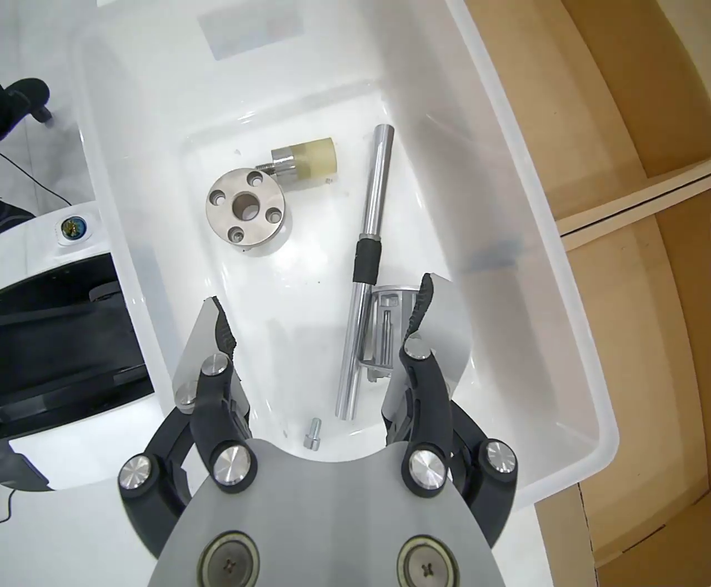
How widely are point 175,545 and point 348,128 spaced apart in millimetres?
246

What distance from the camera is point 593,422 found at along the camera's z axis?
0.397 feet

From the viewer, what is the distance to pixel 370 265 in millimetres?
200

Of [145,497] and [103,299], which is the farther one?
[103,299]

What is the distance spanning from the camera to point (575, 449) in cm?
12.7

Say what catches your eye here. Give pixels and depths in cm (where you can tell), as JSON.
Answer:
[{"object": "small bolt", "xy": [312, 433], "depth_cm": 20.7}, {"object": "round flange", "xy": [245, 208], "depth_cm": 19.5}, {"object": "clear plastic tray", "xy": [516, 222]}, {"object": "long metal rod", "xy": [372, 222], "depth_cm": 20.9}, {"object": "cream-capped cylinder", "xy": [305, 158], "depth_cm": 19.4}]

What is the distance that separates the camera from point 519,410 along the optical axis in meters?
0.192

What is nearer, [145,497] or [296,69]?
[145,497]

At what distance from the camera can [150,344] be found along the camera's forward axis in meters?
0.119

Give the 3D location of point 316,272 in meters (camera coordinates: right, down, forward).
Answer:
(-0.022, -0.009, 0.214)

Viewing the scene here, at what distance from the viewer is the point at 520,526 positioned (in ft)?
0.692

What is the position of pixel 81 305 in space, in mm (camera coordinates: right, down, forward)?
(-552, 45, 546)

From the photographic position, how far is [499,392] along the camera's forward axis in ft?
0.686

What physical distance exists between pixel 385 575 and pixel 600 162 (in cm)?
33.3

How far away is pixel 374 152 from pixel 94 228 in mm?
622

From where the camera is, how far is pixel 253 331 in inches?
8.30

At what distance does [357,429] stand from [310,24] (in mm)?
337

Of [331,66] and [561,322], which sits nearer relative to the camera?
[561,322]
